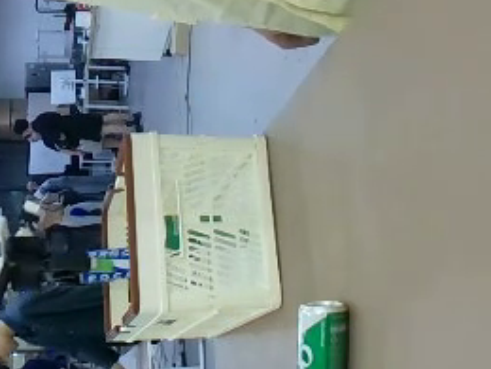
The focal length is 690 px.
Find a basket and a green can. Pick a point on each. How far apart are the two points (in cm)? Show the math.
Basket: at (199, 229), depth ≈ 82.6 cm
Green can: at (320, 318), depth ≈ 65.6 cm
Difference in the image plane ≈ 14.0 cm
Depth difference = 82.6 - 65.6 = 17.0 cm
Distance = √(difference in the image plane² + depth difference²) = √(14.0² + 17.0²) = 22.0 cm
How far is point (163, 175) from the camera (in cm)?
83.7
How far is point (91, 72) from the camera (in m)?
4.87
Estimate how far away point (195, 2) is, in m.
0.66
